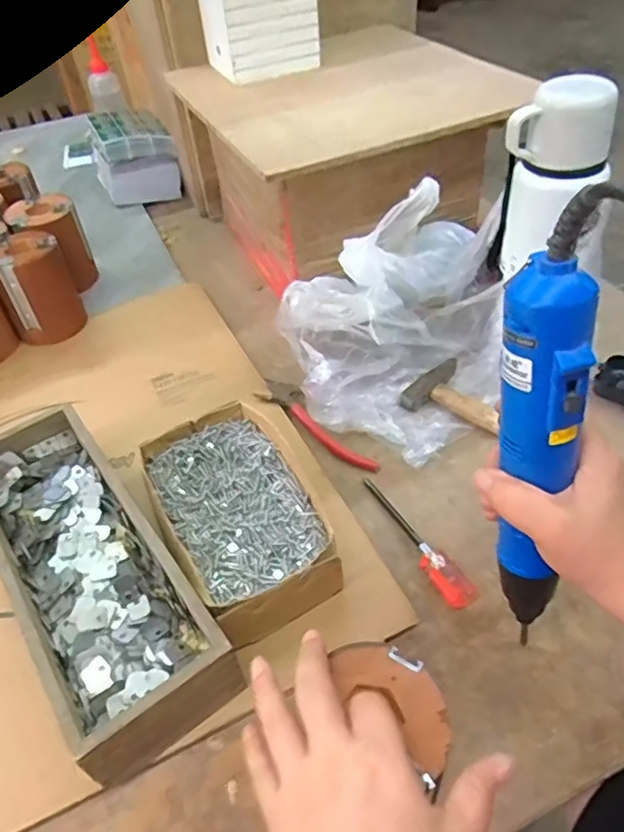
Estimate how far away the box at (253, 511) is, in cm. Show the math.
Opposite edges: (188, 421), (292, 621)
Actual size across the line of sight ≈ 17.4 cm
Size in the image = sqrt((292 - 188)^2 + (621 - 421)^2) = 225 px
Focal length ≈ 610 px
Distance = focal length * actual size / size in the image = 610 * 17.4 / 225 = 47.2 cm
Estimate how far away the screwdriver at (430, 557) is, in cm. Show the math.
Opposite edges: (363, 480), (469, 605)
Actual size across the line of sight ≈ 13.0 cm
Size in the image = sqrt((469 - 363)^2 + (605 - 480)^2) = 164 px
Distance = focal length * actual size / size in the image = 610 * 13.0 / 164 = 48.4 cm
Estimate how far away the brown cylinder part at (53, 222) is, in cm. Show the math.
Opposite edges: (14, 203), (97, 281)
Actual size across the line of sight ≈ 13.7 cm
Size in the image = sqrt((97 - 14)^2 + (281 - 203)^2) = 114 px
Distance = focal length * actual size / size in the image = 610 * 13.7 / 114 = 73.3 cm
